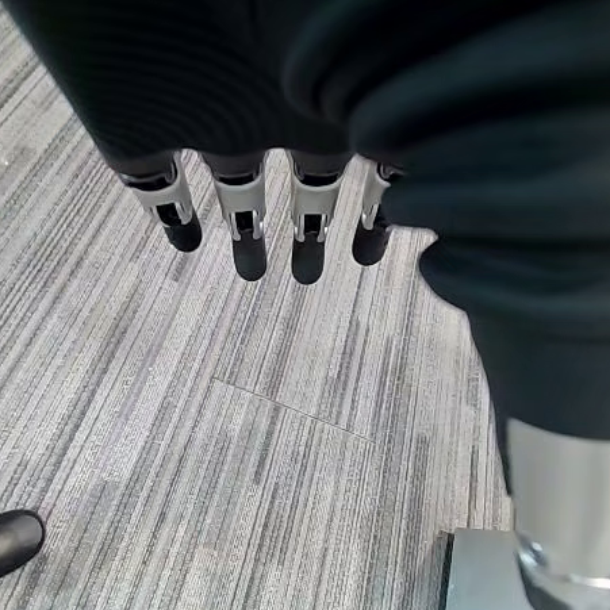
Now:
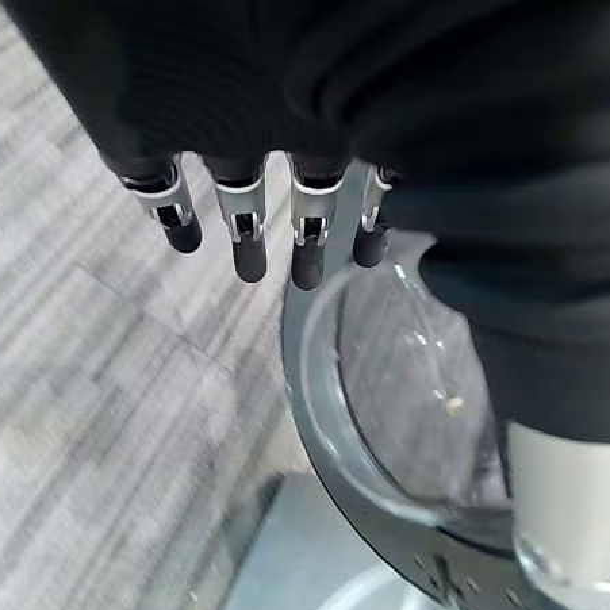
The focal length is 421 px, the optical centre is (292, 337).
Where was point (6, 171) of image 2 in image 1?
[141, 314]
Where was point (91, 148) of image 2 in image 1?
[199, 271]
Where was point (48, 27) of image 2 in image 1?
on the gripper
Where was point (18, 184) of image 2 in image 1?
[153, 322]
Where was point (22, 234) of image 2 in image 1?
[166, 365]
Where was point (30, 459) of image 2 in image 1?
[223, 573]
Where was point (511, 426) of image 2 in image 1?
on the gripper
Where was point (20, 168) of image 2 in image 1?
[151, 308]
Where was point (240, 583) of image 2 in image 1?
out of view
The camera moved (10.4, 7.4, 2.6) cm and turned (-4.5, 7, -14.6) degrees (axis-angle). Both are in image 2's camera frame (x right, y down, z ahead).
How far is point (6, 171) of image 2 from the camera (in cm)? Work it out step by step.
Same point in image 1: (141, 314)
Lens distortion: small
Without the rotation = (141, 314) rotated by (4.5, -7, 14.6) degrees = (94, 232)
Disparity in x = 94 − 6 = 88 px
Pixels from centre = 94 − 292 = -198 px
Depth = (focal length × move right − pixels from centre × move ahead) ÷ disparity = (421 × 10.4 − (-198) × 2.6) ÷ 88 = (4378.4 − (-514.8)) ÷ 88 = 4893.2 ÷ 88 = 55.6 cm
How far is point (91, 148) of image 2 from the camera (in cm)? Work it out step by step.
Same point in image 1: (199, 271)
Lens distortion: small
Without the rotation = (199, 271) rotated by (4.5, -7, 14.6) degrees = (167, 205)
Disparity in x = 167 − 91 = 76 px
Pixels from centre = 167 − 292 = -125 px
Depth = (focal length × move right − pixels from centre × move ahead) ÷ disparity = (421 × 10.4 − (-125) × 2.6) ÷ 76 = (4378.4 − (-325)) ÷ 76 = 4703.4 ÷ 76 = 61.9 cm
